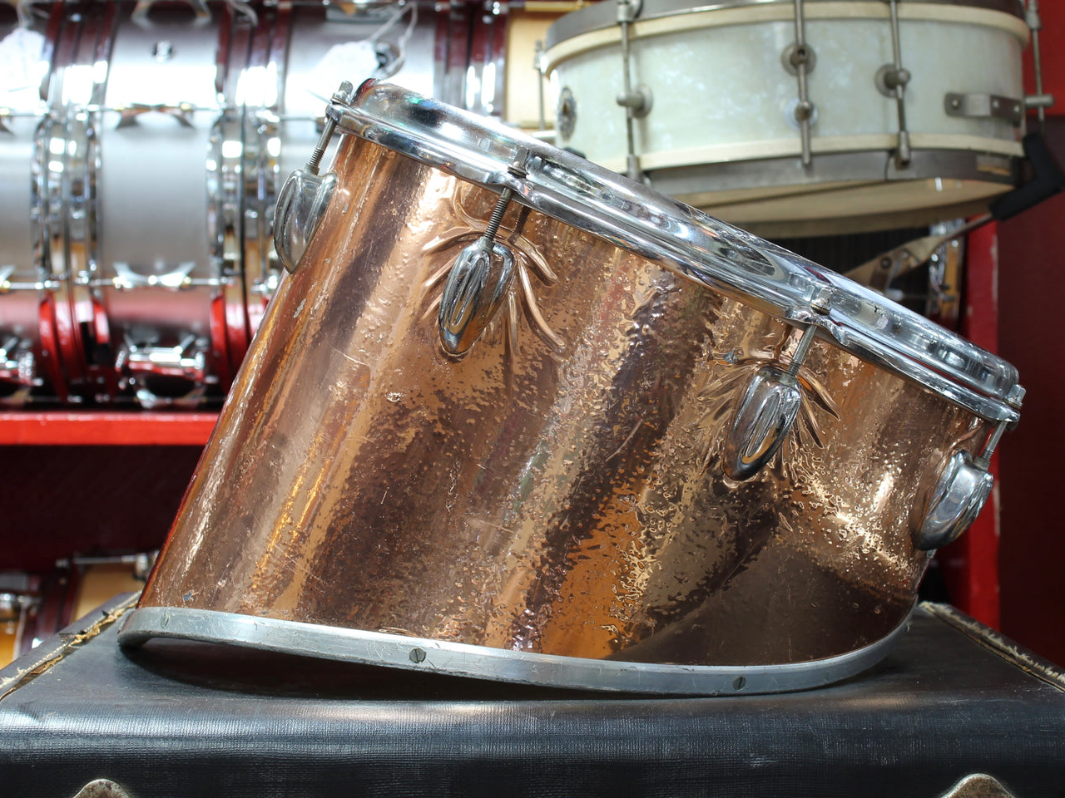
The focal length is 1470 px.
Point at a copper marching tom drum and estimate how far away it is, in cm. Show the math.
Pixel: (568, 435)
Edges: (230, 399), (987, 479)
Apparent size = sqrt((987 - 230)**2 + (479 - 399)**2) = 761 px
Physical size ~ 37.9 cm
Depth = focal length * physical size / apparent size = 1470 * 37.9 / 761 = 73.2 cm
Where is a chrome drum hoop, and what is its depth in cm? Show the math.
Pixel: (497, 660)
Edges: (119, 630), (870, 666)
Apparent size = sqrt((870 - 119)**2 + (666 - 630)**2) = 752 px
Physical size ~ 37.6 cm
Depth = focal length * physical size / apparent size = 1470 * 37.6 / 752 = 73.5 cm
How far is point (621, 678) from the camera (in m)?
0.739
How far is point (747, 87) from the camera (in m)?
0.953
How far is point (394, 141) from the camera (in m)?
0.748
